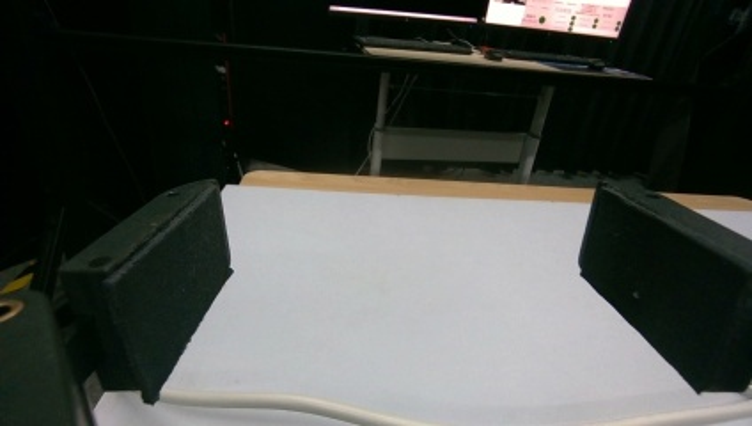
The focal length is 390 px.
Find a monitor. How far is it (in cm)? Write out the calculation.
Pixel: (579, 16)
Edge pixels: (485, 19), (625, 19)
Apparent size = 625 - 485 = 140 px
True size ≈ 57.7 cm
Depth = focal length * true size / apparent size = 390 * 57.7 / 140 = 160.7 cm
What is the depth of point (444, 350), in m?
0.264
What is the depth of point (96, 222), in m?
1.192
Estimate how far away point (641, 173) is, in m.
2.587
